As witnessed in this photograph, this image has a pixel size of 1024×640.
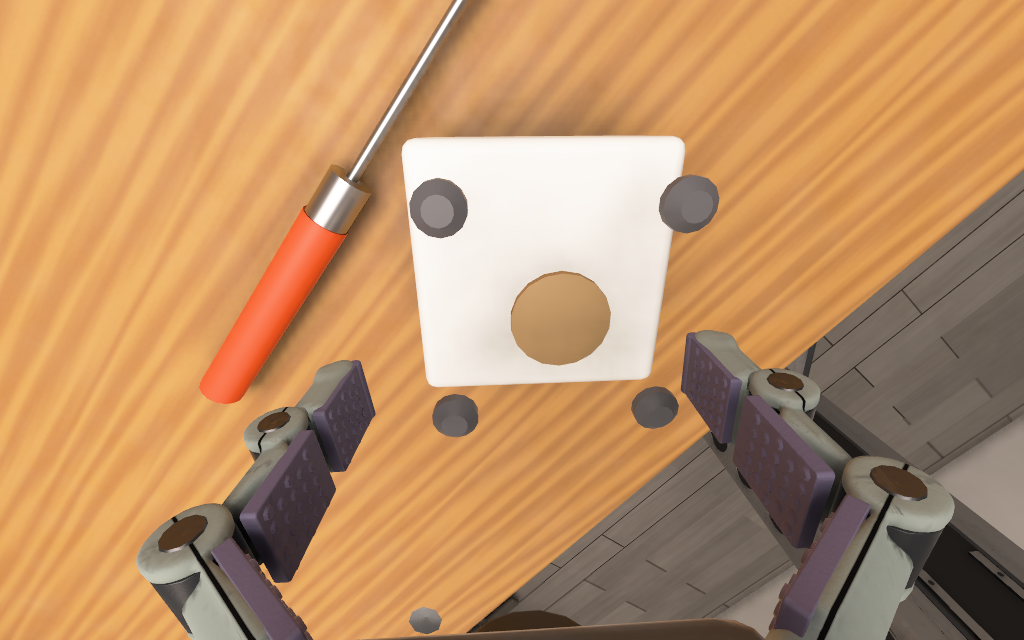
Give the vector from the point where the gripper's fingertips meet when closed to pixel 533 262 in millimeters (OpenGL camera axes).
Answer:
(6, 44, -47)

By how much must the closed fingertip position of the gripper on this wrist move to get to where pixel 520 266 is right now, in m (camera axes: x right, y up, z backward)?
(0.000, 0.042, -0.048)

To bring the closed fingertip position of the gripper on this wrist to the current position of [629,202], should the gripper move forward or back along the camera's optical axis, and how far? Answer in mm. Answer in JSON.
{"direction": "forward", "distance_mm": 38}

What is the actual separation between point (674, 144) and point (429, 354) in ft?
0.475

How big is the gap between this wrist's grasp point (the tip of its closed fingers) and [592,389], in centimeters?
19.9

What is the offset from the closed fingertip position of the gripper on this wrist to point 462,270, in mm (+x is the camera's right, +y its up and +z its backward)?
(-27, 41, -47)

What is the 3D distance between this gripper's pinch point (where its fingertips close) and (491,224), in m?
0.072

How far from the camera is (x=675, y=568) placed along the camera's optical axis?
62.44 inches

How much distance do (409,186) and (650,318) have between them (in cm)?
12.7

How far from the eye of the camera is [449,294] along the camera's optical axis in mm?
190

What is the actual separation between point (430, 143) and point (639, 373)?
14.9cm

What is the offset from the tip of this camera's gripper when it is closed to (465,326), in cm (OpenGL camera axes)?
(-2.7, 1.5, -5.8)

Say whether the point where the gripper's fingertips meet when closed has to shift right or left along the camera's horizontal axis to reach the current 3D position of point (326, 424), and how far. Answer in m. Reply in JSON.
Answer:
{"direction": "left", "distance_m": 0.055}

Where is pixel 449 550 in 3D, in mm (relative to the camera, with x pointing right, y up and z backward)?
(-60, -221, -393)

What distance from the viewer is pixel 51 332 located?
0.280m

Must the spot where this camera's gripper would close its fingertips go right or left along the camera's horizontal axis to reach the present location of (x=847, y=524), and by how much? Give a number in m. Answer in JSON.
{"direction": "right", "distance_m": 0.052}

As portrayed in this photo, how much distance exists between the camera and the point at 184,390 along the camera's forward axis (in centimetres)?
30.5

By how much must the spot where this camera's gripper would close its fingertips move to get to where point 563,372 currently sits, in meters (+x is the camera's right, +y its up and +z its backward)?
(0.023, -0.009, -0.072)

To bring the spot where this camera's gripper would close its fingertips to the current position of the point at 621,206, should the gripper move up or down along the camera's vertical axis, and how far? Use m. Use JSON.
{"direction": "up", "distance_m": 0.067}

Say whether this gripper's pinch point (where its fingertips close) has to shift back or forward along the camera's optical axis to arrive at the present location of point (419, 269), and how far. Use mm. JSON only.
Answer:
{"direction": "forward", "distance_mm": 46}
